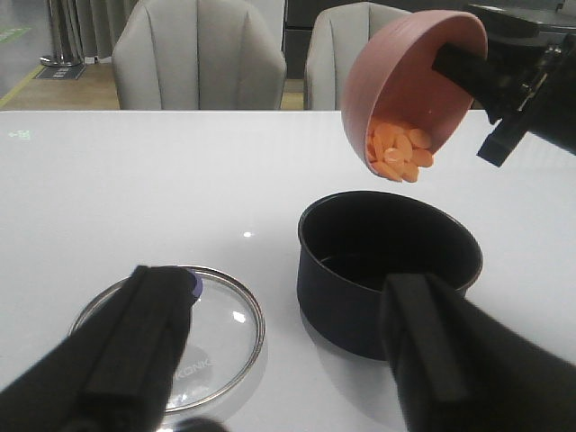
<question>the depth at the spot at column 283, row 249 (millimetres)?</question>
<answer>Around 529 mm</answer>
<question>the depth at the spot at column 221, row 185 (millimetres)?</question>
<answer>Around 651 mm</answer>
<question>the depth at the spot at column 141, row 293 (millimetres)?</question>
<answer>Around 95 mm</answer>
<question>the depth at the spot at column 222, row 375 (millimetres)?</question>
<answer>Around 376 mm</answer>
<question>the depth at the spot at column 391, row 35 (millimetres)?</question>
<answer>Around 307 mm</answer>
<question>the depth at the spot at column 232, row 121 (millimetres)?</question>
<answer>Around 869 mm</answer>
